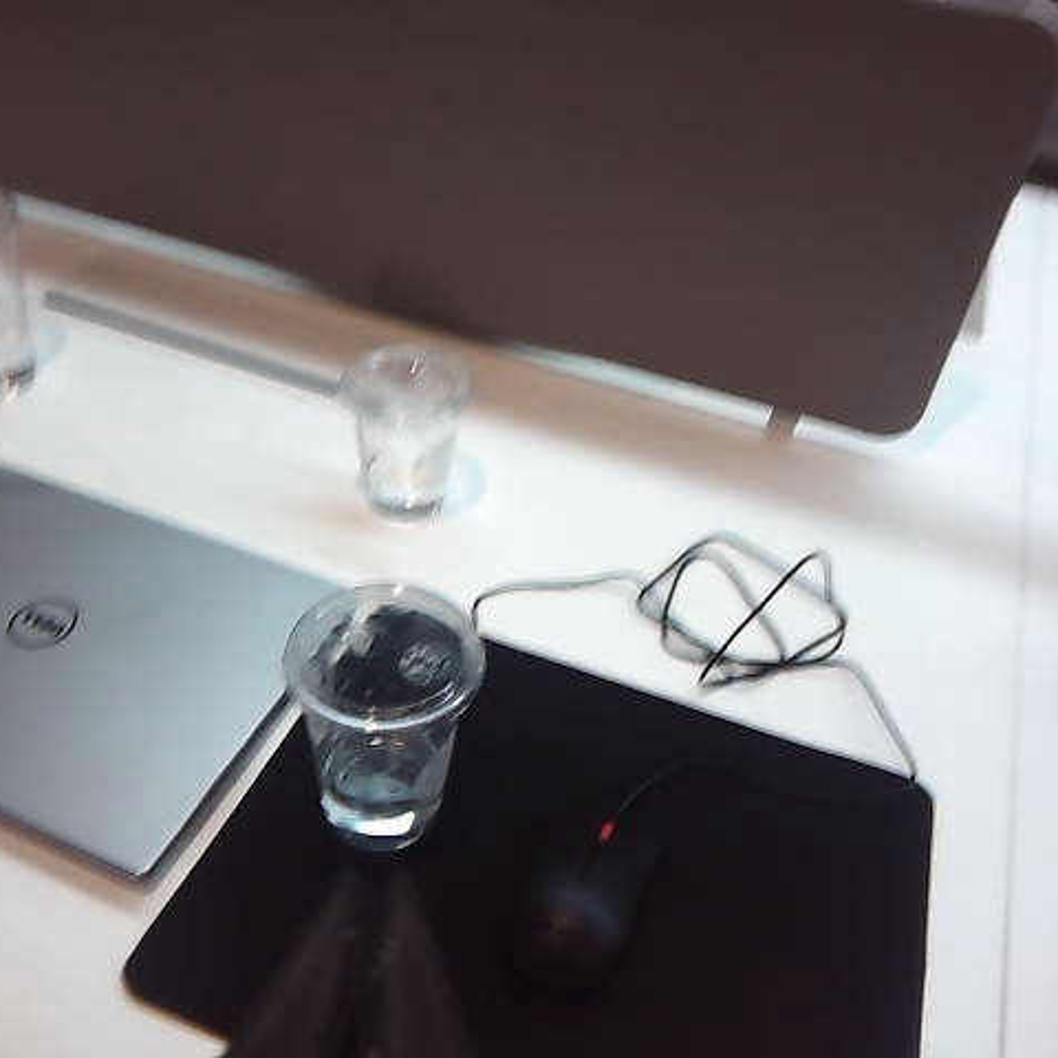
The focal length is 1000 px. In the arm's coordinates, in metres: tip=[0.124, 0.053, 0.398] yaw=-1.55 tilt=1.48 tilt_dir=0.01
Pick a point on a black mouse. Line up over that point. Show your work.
Black mouse: pixel (576, 913)
Spot straight below the gripper: below the image
Gap right in the image ≈ 0.083 m
Gap up in the image ≈ 0.224 m
Image right, in the arm's axes = (cos(yaw), sin(yaw)) = (cos(-1.55), sin(-1.55)) = (0.021, -1.000)
Image up, in the arm's axes = (-sin(yaw), cos(yaw)) = (1.000, 0.021)
Move = gap right × image right + gap up × image up = 0.083 × (0.021, -1.000) + 0.224 × (1.000, 0.021) = (0.226, -0.078) m
Goal = tip + move = (0.124, 0.053) + (0.226, -0.078) = (0.350, -0.025) m
Distance to move = √(0.226² + (-0.078)²) = 0.239 m
Already lined up (within 0.02 m)? 0.239 ≥ 0.02, so no
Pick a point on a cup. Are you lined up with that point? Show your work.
Cup: pixel (384, 660)
Spot straight below the gripper: below the image
Gap right in the image ≈ -0.018 m
Gap up in the image ≈ 0.293 m
Image right, in the arm's axes = (cos(yaw), sin(yaw)) = (cos(-1.55), sin(-1.55)) = (0.021, -1.000)
Image up, in the arm's axes = (-sin(yaw), cos(yaw)) = (1.000, 0.021)
Move = gap right × image right + gap up × image up = -0.018 × (0.021, -1.000) + 0.293 × (1.000, 0.021) = (0.293, 0.024) m
Goal = tip + move = (0.124, 0.053) + (0.293, 0.024) = (0.417, 0.077) m
Distance to move = √(0.293² + 0.024²) = 0.294 m
Lined up (within 0.02 m)? 0.294 ≥ 0.02, so no
